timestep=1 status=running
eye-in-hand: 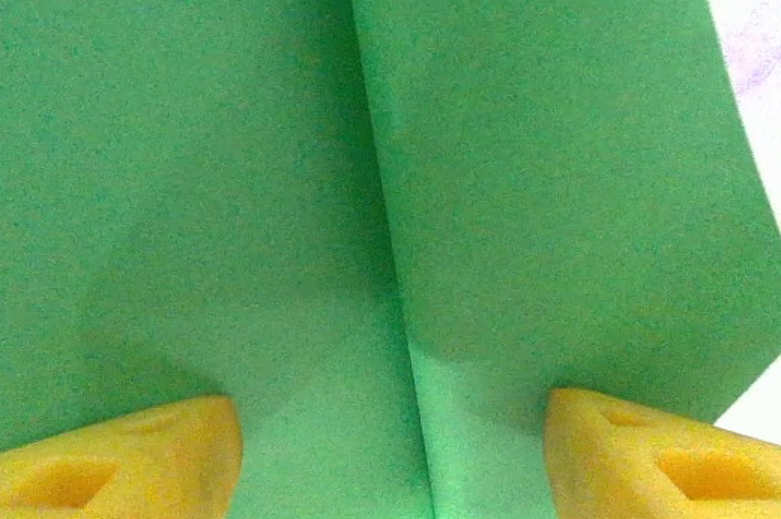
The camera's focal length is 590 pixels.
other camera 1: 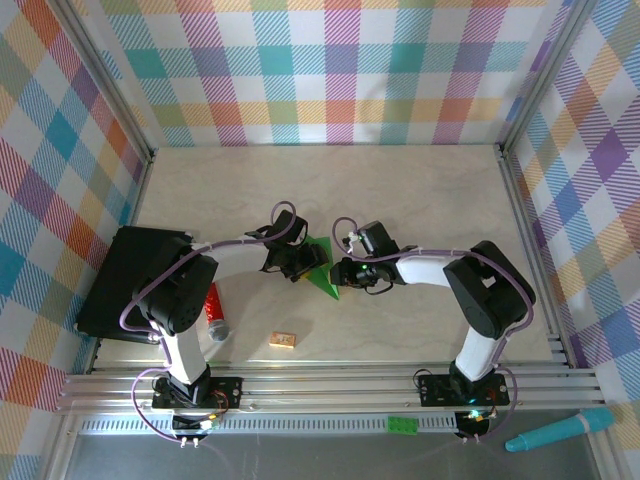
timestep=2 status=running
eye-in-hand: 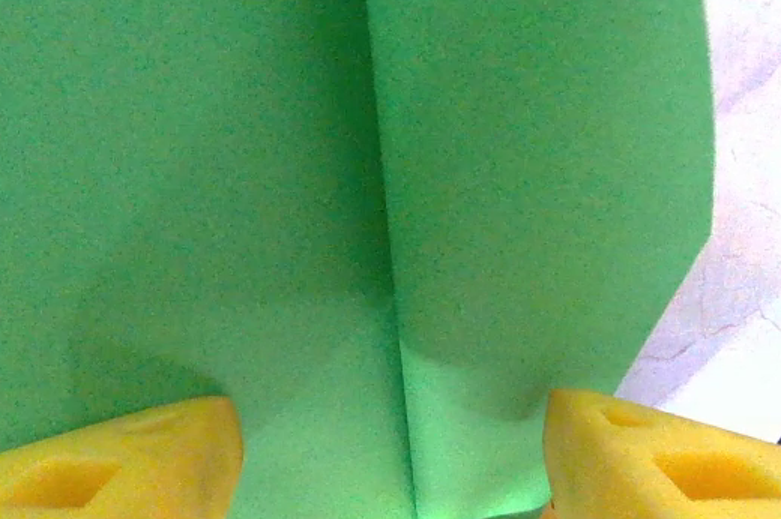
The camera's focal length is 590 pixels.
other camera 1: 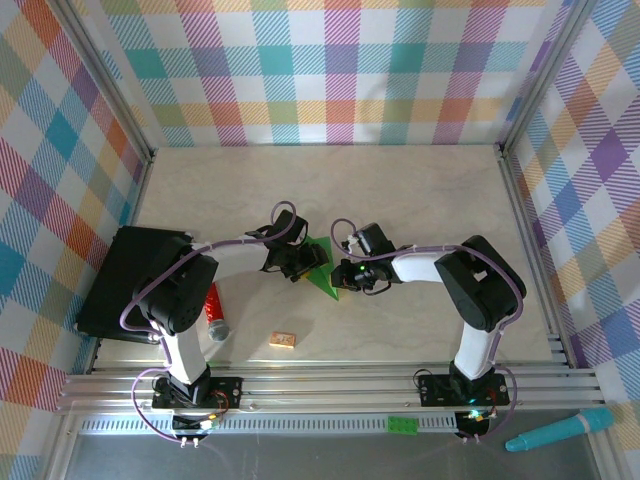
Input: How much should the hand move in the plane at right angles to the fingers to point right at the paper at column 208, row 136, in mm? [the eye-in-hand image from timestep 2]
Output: 23 millimetres left and 46 millimetres up
